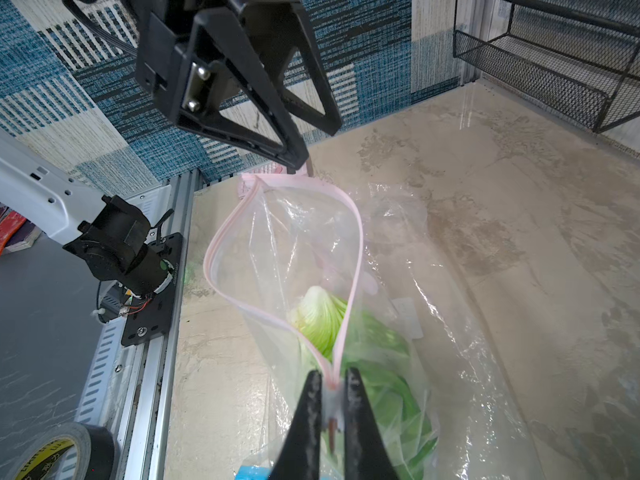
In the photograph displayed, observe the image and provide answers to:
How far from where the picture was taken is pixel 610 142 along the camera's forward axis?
0.41m

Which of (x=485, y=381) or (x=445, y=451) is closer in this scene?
(x=445, y=451)

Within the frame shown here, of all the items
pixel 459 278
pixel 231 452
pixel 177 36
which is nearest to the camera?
pixel 177 36

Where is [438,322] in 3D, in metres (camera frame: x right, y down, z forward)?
(0.141, 0.091, 0.316)

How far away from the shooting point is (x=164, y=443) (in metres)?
0.32

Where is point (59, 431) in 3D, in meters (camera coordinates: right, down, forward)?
(-0.297, 0.204, 0.322)

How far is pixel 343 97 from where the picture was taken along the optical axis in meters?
0.66

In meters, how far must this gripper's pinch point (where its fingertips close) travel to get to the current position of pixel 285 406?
0.25

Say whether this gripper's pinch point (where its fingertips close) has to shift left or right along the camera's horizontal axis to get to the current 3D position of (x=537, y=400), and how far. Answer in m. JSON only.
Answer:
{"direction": "right", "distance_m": 0.203}

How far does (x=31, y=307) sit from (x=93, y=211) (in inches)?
12.80

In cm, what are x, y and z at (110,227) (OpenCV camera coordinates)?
(-27.6, -1.6, 36.7)

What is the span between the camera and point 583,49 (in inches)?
16.57

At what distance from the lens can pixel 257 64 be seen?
146mm

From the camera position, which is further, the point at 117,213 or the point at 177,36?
the point at 117,213

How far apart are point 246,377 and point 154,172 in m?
0.56

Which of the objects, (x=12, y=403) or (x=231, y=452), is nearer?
(x=231, y=452)

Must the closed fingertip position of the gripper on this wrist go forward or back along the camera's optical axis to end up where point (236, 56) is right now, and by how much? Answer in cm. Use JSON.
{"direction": "forward", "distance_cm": 4.6}

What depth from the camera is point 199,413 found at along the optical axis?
1.078ft

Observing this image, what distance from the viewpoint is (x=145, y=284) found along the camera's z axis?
1.423ft

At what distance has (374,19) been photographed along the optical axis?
562 millimetres

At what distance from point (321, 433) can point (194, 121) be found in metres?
0.17

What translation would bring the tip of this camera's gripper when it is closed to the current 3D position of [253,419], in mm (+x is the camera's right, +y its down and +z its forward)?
(-78, 138, 213)

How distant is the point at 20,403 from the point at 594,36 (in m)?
0.99

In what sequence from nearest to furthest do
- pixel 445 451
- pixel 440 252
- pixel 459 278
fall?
pixel 445 451 → pixel 459 278 → pixel 440 252

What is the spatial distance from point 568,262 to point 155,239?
668 mm

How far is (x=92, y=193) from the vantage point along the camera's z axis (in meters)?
0.36

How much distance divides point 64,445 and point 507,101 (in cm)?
87.9
